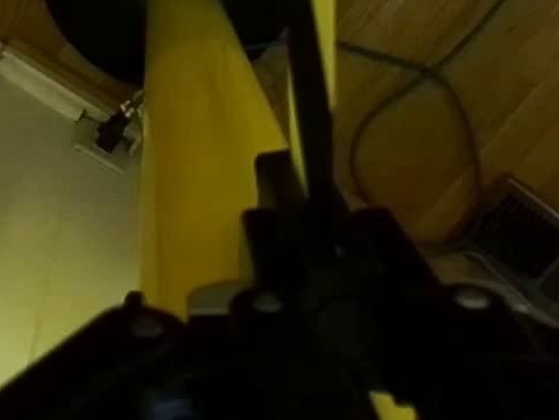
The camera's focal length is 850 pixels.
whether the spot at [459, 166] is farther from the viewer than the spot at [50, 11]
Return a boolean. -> true
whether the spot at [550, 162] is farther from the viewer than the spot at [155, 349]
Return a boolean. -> true
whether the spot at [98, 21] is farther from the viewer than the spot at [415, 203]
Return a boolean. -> false
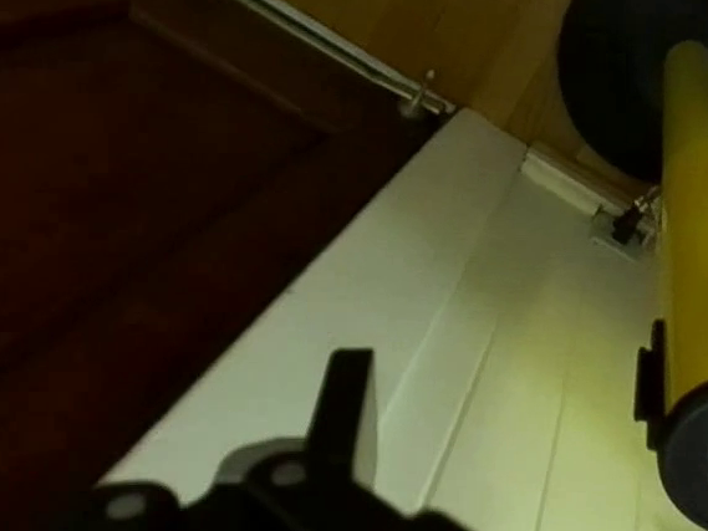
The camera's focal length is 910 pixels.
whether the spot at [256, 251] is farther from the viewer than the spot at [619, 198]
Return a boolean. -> false
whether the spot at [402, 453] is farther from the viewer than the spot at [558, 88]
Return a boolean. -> false
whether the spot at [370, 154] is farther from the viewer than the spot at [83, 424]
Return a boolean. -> true
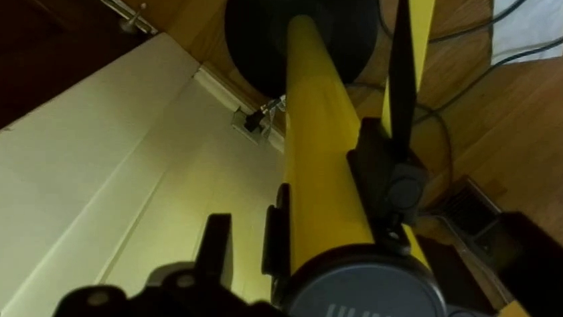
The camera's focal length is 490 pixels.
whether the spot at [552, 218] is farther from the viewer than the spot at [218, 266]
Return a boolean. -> true
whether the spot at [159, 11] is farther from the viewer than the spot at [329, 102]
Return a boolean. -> true
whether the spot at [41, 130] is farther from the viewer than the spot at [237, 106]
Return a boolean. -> false
